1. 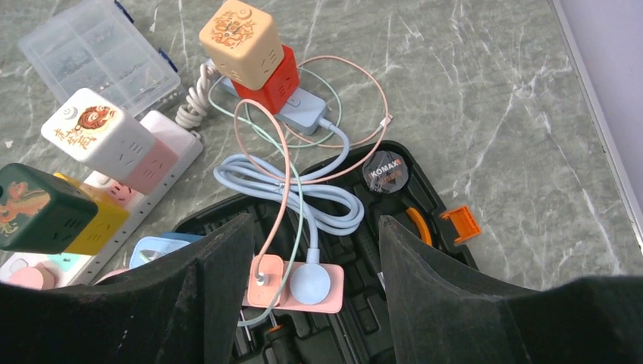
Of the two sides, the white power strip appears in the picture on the left.
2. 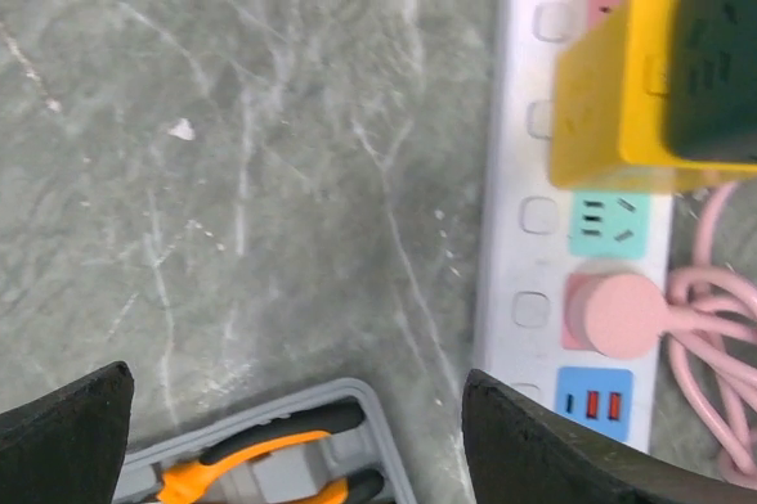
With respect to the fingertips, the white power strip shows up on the right side of the frame.
